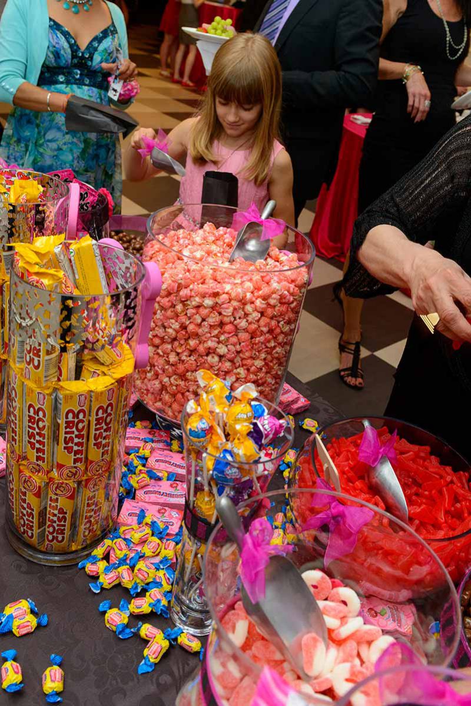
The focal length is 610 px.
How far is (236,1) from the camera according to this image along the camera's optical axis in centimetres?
762

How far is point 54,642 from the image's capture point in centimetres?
78

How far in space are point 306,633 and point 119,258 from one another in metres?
0.54

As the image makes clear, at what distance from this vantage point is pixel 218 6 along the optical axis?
7.09 metres

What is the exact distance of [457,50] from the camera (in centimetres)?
259

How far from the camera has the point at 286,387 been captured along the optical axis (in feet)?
4.54

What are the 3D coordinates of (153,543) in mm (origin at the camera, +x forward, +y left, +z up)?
(931, 125, -290)

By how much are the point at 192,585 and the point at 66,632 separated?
17 cm

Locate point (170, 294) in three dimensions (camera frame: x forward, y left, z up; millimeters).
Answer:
(1093, 117, 104)

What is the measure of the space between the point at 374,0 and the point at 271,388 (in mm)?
1756

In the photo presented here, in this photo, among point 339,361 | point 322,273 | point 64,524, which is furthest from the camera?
point 322,273

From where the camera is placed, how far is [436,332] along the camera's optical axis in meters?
1.31

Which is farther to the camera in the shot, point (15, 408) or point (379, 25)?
point (379, 25)

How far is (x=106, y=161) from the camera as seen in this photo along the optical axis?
247cm

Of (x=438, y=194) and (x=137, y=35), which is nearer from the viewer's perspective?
(x=438, y=194)

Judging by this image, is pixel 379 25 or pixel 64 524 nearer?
pixel 64 524

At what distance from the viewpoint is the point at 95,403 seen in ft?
2.55

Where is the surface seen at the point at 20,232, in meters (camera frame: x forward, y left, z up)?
(0.97, 0.34, 0.19)

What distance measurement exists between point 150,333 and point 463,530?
24.7 inches

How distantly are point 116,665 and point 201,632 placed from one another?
12 centimetres

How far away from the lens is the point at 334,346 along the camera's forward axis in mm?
3105

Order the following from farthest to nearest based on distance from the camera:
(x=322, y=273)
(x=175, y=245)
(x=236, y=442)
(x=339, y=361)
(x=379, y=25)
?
(x=322, y=273) > (x=339, y=361) > (x=379, y=25) > (x=175, y=245) > (x=236, y=442)

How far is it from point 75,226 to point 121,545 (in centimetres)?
51
